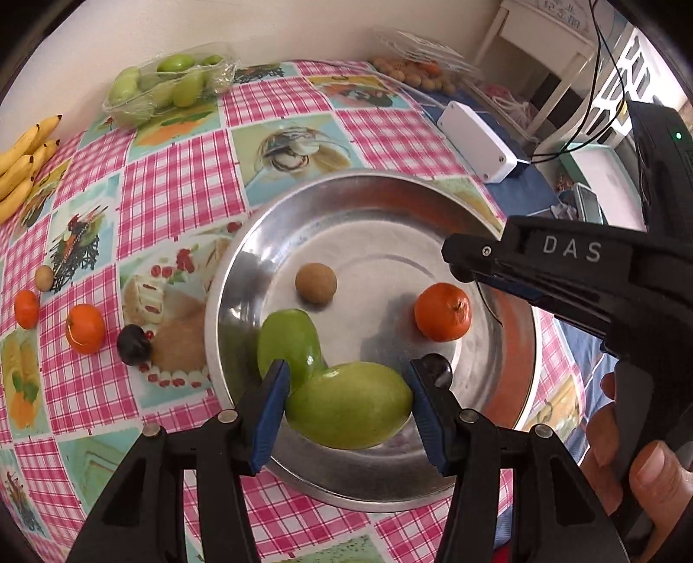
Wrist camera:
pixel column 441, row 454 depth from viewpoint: 0.064 m.
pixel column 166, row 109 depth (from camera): 0.217 m.
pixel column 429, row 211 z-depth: 0.206 m.
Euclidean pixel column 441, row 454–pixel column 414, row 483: 0.096 m.
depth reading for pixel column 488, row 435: 0.062 m.
